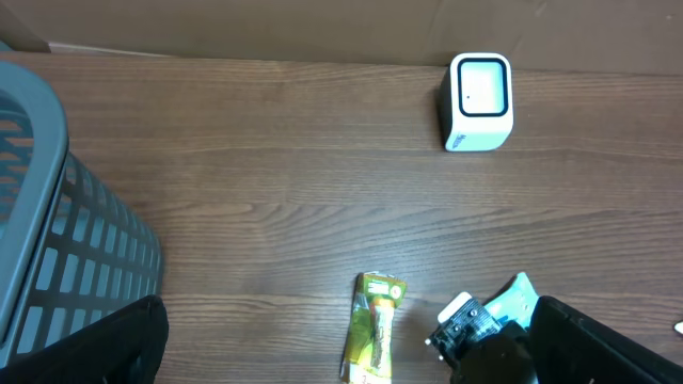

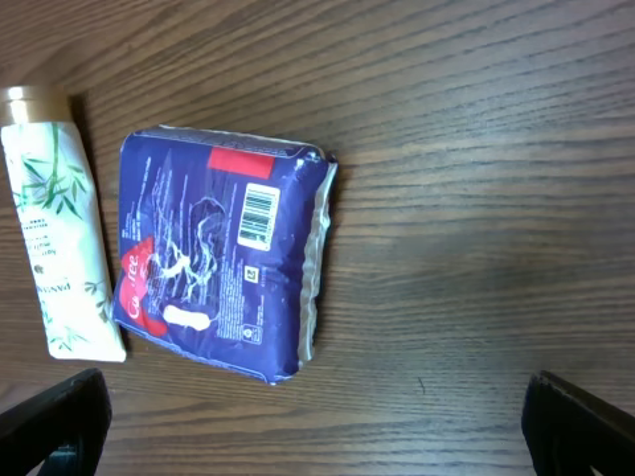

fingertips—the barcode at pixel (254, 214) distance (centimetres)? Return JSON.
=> {"result_cm": 14.1}
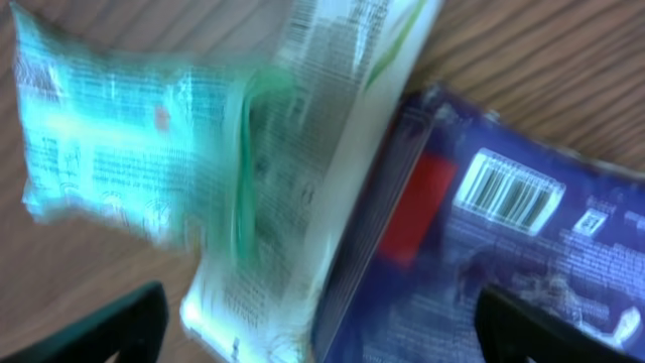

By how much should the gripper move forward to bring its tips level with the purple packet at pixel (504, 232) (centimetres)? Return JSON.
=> {"result_cm": 2.6}
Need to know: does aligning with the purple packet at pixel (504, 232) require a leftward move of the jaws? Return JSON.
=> {"result": false}
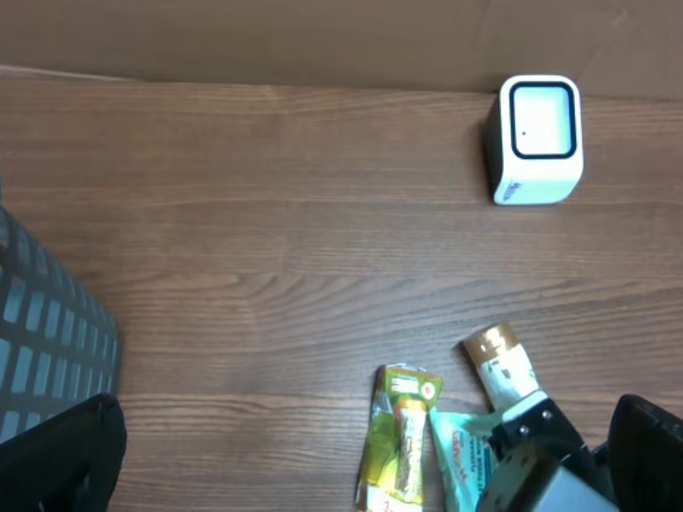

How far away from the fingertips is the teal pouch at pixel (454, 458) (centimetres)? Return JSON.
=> {"result_cm": 35.9}
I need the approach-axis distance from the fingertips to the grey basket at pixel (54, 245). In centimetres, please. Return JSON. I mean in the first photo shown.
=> {"result_cm": 11.7}
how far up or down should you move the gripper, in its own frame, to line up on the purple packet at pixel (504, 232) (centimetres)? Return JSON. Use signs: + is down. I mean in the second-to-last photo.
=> {"down_cm": -0.6}
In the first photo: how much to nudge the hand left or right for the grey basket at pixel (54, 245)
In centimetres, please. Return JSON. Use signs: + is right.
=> {"right_cm": -19.1}
